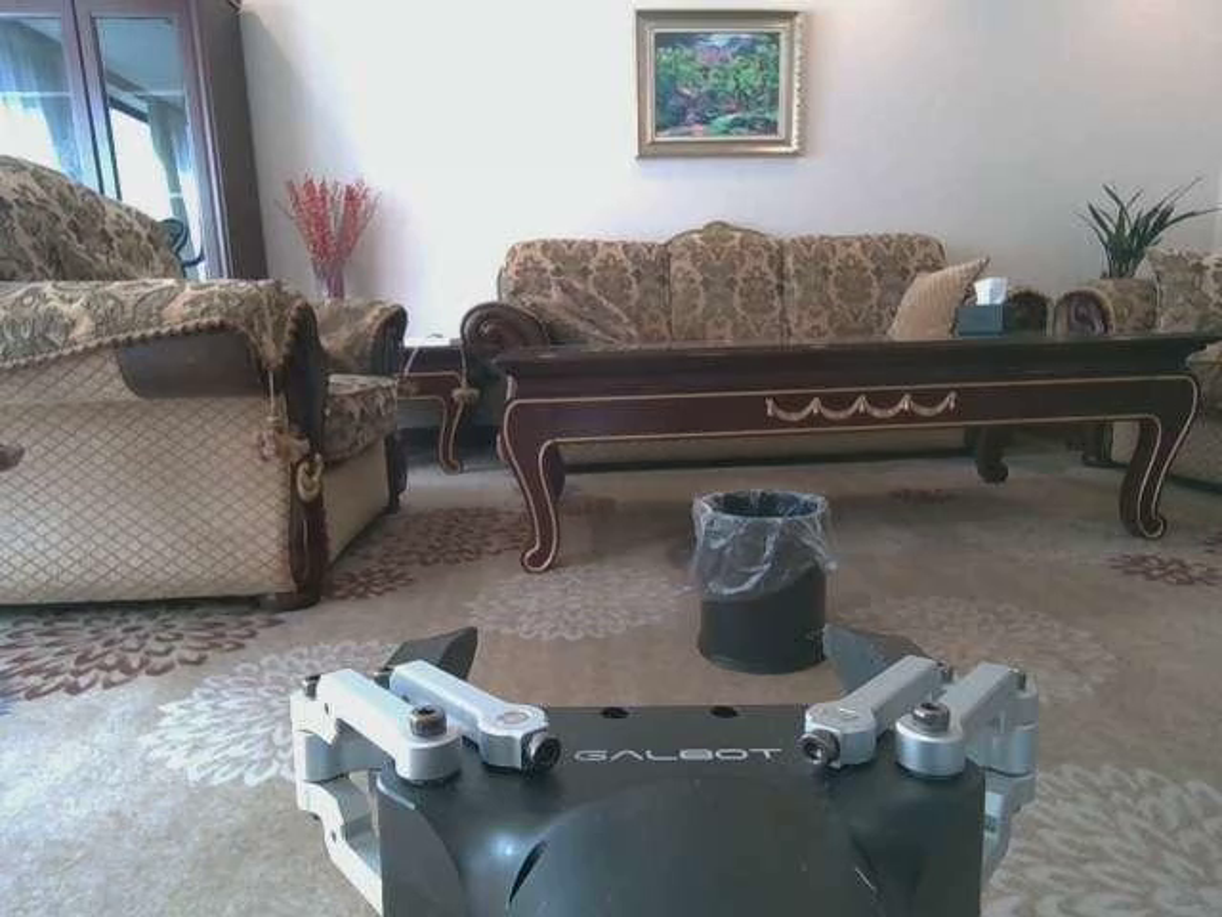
* **the trash bin measured width:** 0.21 m.
* **the trash bin size along longest axis:** 0.33 m.
